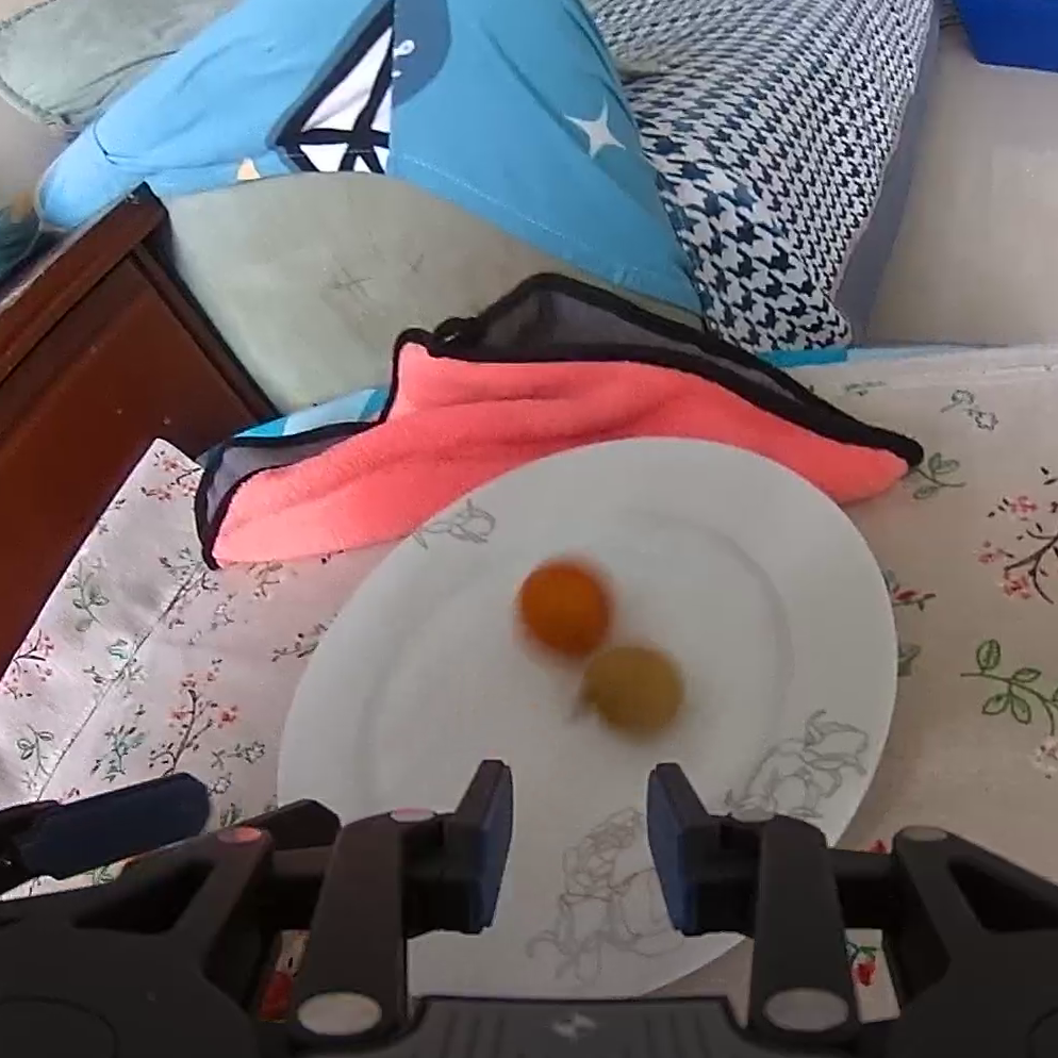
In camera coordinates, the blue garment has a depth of 29.6cm.
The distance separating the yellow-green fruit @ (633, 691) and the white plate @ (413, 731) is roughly 8.1cm.
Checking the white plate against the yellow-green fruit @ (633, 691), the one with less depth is the yellow-green fruit.
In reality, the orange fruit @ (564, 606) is 3.2cm wide.
